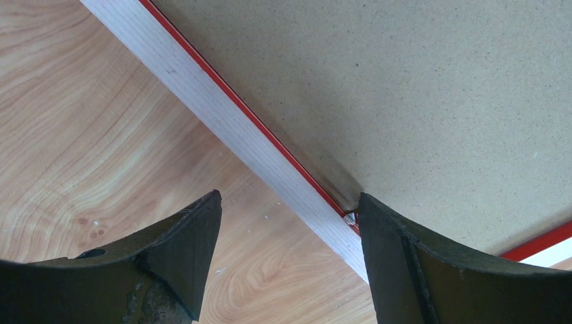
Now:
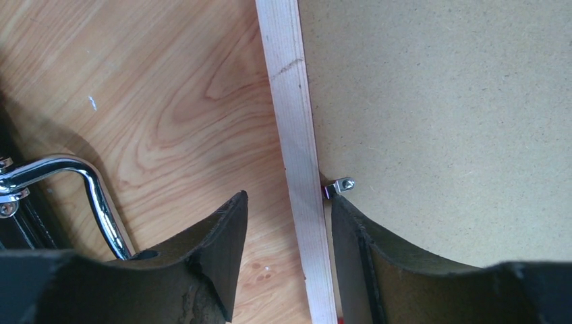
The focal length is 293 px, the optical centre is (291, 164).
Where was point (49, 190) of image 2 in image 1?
out of view
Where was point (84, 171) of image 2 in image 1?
out of view
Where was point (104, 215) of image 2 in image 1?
out of view
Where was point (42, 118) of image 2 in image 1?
out of view
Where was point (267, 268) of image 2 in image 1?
[97, 223]
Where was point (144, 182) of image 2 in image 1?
out of view
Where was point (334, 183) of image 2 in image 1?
moved
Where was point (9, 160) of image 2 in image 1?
out of view
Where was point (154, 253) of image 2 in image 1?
on the gripper
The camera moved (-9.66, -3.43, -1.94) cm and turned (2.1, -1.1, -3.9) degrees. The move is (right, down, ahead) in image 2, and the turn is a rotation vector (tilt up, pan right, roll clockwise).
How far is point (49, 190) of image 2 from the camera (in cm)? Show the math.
Match in image 1: out of view, so can't triangulate
Depth by eye ≈ 16.4 cm
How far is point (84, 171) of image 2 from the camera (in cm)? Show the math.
Match in image 1: out of view, so can't triangulate
Depth by eye ≈ 14.8 cm
